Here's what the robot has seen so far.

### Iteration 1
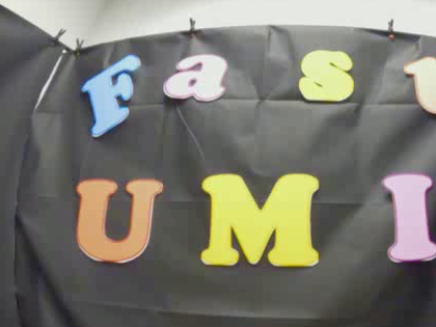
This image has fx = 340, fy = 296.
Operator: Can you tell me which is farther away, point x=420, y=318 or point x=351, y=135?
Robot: point x=351, y=135
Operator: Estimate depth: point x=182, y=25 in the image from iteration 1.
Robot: about 142.7 centimeters
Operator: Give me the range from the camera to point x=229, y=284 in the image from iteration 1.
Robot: about 95.3 centimeters

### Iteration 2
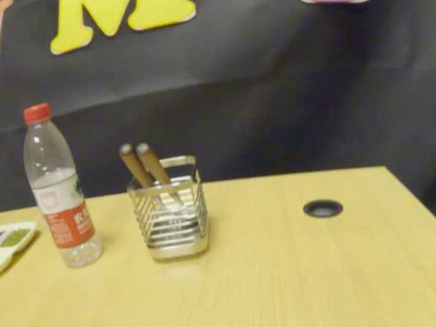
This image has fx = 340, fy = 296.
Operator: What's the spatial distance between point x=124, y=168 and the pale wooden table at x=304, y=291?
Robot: about 59.2 centimeters
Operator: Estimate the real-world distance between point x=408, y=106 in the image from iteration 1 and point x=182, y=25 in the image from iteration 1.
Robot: about 105.6 centimeters

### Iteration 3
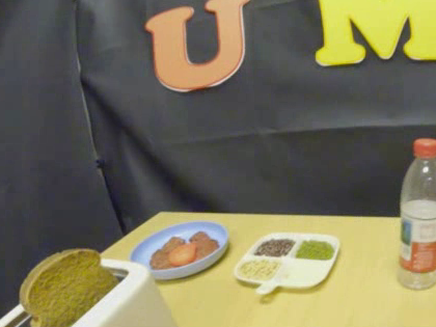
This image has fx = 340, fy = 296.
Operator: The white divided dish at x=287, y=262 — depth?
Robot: about 51.6 centimeters
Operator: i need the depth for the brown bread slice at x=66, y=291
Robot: about 24.7 centimeters

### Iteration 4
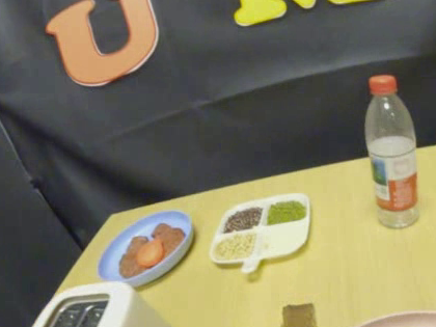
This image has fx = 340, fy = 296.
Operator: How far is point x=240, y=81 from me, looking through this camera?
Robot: about 76.5 centimeters
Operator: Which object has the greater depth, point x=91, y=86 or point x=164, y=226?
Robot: point x=91, y=86
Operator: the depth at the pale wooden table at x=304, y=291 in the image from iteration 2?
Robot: about 30.1 centimeters
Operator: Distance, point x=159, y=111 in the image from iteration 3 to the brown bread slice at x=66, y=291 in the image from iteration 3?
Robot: about 78.6 centimeters
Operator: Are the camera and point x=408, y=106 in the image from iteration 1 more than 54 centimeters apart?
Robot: yes
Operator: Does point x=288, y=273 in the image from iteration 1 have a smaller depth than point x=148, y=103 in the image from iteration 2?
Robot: no
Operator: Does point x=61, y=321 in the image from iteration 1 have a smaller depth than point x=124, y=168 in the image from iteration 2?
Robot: no
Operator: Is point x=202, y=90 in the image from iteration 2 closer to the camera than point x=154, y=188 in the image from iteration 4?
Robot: yes
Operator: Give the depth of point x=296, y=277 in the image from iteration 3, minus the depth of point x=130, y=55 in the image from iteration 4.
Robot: -32.0 centimeters
